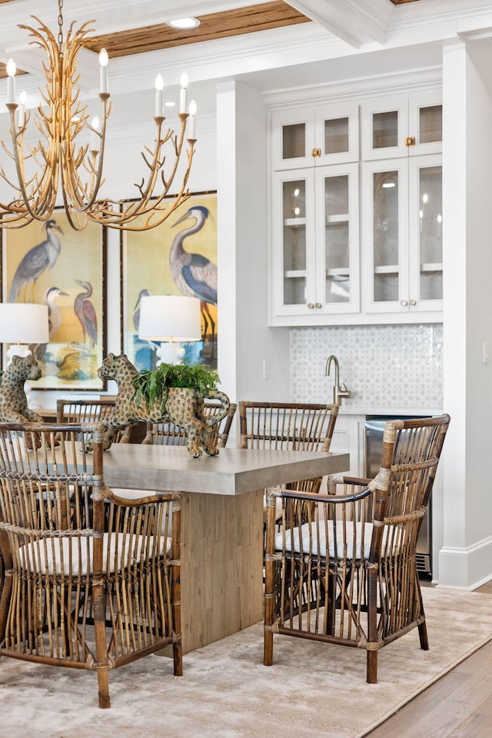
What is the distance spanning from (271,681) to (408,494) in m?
0.77

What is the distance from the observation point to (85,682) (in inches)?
113

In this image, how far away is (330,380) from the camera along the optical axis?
539 cm

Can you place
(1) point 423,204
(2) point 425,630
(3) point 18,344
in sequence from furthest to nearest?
(3) point 18,344 > (1) point 423,204 > (2) point 425,630

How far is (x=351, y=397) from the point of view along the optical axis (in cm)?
528

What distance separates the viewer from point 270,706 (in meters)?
2.67

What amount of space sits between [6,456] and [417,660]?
5.24 ft

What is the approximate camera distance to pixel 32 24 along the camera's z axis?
4.43 metres

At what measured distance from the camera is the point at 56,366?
6.13m

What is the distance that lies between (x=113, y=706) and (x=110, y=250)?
150 inches

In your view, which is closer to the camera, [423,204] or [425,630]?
[425,630]

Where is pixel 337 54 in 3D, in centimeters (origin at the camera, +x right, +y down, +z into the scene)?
(47, -159, 445)

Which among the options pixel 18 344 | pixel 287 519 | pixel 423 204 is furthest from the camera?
pixel 18 344

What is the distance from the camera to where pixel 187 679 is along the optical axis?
9.52 feet

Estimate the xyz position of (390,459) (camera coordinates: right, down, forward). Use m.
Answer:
(0.46, 0.29, 2.79)

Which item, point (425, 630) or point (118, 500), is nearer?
point (118, 500)

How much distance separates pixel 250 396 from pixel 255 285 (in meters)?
0.64

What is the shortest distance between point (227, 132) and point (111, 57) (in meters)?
0.79

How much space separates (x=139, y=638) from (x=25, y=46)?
126 inches

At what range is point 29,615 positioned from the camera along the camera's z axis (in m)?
2.77

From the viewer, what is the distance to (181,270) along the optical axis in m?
5.70

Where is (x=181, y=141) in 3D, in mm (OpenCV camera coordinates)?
(-240, -839, 3236)

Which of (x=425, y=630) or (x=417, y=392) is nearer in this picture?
(x=425, y=630)
